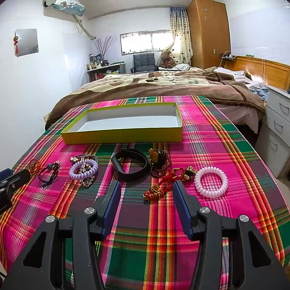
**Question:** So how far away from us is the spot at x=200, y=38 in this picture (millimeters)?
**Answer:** ~1657 millimeters.

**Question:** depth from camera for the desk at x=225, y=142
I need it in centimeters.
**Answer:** ~24.7 centimeters.

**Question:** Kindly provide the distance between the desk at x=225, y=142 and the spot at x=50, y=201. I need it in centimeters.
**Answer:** ~33.7 centimeters.

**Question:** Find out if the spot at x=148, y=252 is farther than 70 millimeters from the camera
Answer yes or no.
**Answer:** Yes.

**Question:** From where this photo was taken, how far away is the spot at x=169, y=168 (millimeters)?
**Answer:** ~211 millimeters.

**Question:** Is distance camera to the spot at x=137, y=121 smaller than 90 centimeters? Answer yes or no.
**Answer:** Yes.

